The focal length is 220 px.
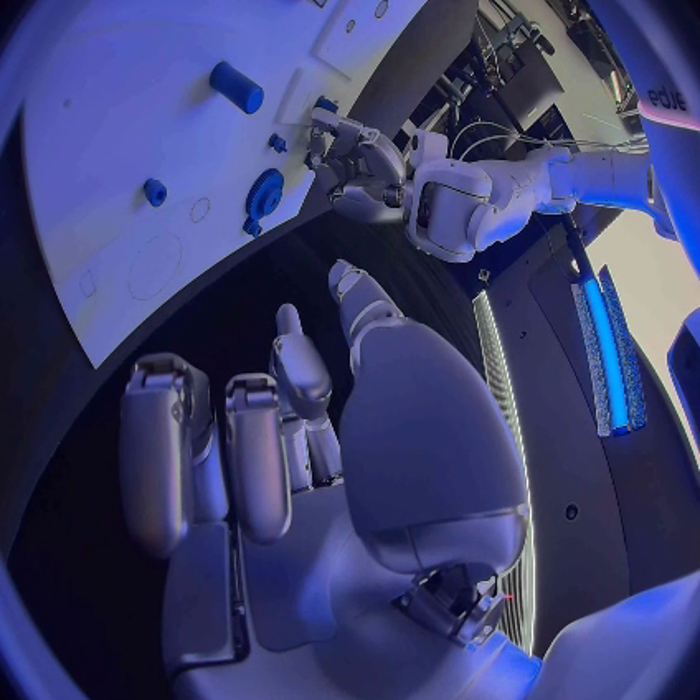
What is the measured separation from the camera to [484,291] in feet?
8.261

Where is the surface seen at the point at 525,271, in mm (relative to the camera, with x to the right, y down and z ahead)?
(2000, -724, 2015)

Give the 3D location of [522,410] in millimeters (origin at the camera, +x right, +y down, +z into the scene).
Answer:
(1217, 336, 1271)

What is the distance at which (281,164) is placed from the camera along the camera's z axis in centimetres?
24.4

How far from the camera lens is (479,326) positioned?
7.426 feet

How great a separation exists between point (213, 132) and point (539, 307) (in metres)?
2.359

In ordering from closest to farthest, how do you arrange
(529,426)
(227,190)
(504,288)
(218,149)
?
(218,149), (227,190), (529,426), (504,288)

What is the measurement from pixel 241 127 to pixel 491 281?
10.044ft

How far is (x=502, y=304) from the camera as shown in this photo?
2.109 metres

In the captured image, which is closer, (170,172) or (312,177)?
(170,172)

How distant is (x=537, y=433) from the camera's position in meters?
1.082

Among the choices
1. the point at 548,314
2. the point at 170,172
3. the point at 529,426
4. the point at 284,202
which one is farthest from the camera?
the point at 548,314

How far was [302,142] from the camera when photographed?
0.810 feet

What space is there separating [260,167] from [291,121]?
0.182 ft

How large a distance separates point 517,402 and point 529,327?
2.116ft

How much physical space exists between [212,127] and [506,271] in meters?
3.132

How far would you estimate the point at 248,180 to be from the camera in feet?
0.693

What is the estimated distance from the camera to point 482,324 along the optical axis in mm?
2221

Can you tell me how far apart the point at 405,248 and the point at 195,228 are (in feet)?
5.977

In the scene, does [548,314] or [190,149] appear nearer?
[190,149]

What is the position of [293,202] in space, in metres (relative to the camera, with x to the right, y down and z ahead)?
(-0.100, -0.210, 0.354)

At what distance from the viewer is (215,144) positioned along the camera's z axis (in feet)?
0.446

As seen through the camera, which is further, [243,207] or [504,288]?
[504,288]
